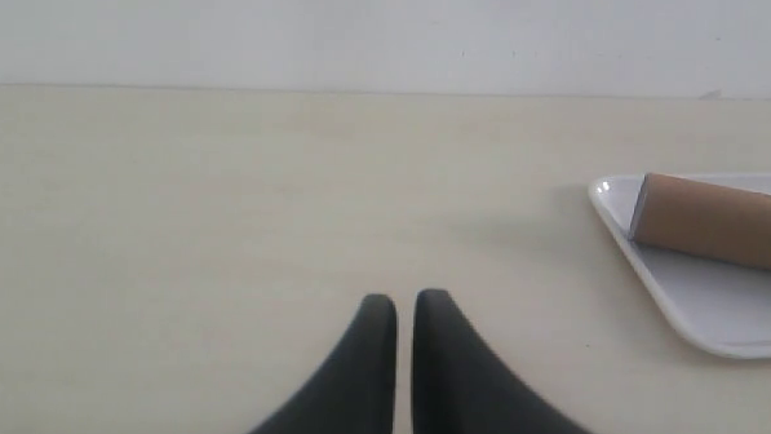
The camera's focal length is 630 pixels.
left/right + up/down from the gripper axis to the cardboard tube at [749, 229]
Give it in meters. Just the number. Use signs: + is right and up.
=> (+0.218, -0.090)
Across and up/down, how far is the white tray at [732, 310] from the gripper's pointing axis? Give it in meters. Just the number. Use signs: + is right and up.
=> (+0.201, -0.132)
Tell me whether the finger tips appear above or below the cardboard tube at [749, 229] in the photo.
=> Below.
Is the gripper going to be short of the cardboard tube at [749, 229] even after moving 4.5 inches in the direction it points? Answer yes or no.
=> Yes.
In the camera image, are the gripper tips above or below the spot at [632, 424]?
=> Above.
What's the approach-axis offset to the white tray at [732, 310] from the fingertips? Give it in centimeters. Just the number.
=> 24.5
